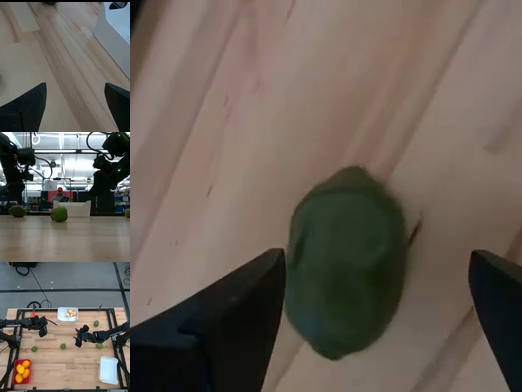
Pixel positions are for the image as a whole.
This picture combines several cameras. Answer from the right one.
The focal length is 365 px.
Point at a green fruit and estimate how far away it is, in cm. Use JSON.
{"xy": [347, 260], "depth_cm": 14.1}
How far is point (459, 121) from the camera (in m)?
0.161
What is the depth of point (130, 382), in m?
0.041
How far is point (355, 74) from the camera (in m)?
0.175
